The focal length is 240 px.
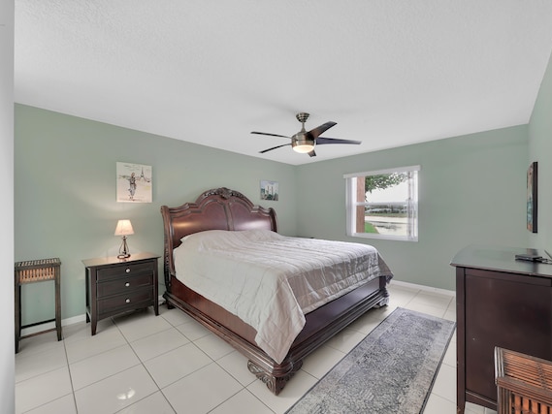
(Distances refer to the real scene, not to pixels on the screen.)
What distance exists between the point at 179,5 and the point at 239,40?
1.25ft

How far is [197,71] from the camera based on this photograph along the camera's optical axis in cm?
197

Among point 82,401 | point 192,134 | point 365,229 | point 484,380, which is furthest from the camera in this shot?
point 365,229

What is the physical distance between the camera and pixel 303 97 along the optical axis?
2.36 metres

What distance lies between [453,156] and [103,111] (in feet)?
15.5

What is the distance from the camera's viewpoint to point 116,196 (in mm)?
3278

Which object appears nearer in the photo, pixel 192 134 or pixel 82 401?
pixel 82 401

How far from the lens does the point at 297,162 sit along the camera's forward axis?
5.46 m

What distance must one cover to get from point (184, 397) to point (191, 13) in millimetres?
2520

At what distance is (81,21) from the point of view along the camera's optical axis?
1.49 metres

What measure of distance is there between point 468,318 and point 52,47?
3271mm

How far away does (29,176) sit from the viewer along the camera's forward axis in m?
2.71

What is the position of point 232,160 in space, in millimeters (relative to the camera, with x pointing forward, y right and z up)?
(4541, -800, 865)

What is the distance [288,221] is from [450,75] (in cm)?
414

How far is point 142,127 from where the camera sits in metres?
3.36

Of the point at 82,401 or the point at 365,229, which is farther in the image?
the point at 365,229

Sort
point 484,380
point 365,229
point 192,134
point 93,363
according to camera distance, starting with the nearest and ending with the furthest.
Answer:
point 484,380 → point 93,363 → point 192,134 → point 365,229

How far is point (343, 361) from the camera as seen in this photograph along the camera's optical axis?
2.15m

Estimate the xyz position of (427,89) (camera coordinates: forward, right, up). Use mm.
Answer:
(2163, 1397, 1079)

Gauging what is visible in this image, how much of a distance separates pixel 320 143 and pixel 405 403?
8.14ft

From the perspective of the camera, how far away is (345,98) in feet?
7.77

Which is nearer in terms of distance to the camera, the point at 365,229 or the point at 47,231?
the point at 47,231

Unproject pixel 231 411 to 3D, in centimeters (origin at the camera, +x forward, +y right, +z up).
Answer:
(165, -30, -138)
